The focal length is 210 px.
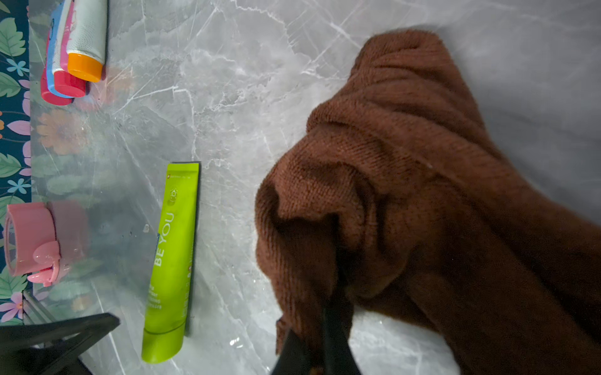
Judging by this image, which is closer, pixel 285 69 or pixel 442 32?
pixel 442 32

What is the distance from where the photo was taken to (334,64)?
12.2 centimetres

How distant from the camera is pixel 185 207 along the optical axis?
7.01 inches

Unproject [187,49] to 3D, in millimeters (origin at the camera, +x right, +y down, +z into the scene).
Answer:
(-107, -112, 188)

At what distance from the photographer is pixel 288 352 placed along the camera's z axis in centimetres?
6.4

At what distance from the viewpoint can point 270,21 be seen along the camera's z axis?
143 millimetres

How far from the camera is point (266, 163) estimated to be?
0.479 ft

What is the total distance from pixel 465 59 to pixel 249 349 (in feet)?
0.69

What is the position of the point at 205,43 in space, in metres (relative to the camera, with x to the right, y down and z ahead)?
(-0.086, -0.109, 0.176)

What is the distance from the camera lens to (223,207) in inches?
6.60

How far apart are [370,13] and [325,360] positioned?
14.4 centimetres

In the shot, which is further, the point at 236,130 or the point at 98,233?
the point at 98,233

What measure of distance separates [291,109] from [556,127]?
12.1cm

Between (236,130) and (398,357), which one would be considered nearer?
(398,357)

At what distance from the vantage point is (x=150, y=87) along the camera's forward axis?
21.9cm

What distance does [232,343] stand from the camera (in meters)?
0.17

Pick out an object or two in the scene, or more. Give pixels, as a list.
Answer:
- crumpled brown cloth [406, 195]

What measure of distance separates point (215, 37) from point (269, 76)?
2.73 inches
